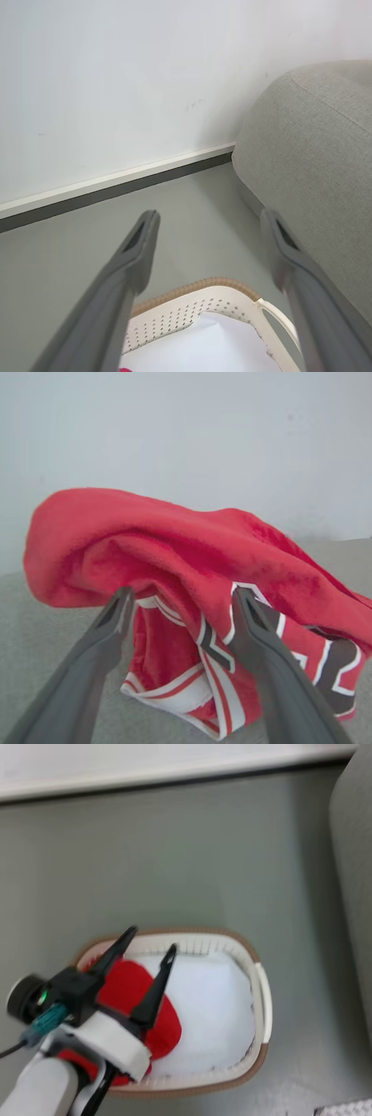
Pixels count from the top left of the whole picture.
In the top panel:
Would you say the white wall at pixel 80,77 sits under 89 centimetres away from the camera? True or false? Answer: True
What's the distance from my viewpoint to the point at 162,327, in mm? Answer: 370 millimetres
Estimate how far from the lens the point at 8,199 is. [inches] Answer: 19.4 inches
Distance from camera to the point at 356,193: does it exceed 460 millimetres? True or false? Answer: False
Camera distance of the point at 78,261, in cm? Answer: 50.5 centimetres
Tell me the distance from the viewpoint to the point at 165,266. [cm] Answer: 51.8 centimetres
